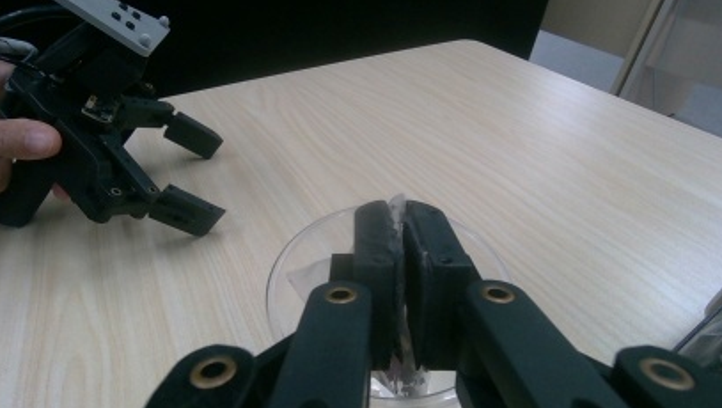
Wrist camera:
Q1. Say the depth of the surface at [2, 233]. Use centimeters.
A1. 25.1 cm

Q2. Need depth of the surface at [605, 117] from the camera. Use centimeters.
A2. 38.8 cm

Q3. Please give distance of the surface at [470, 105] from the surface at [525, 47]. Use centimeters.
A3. 106.3 cm

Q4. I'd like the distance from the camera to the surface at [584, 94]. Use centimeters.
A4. 42.8 cm

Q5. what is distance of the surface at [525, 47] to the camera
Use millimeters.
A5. 1278 mm

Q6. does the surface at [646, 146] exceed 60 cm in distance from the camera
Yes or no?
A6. no

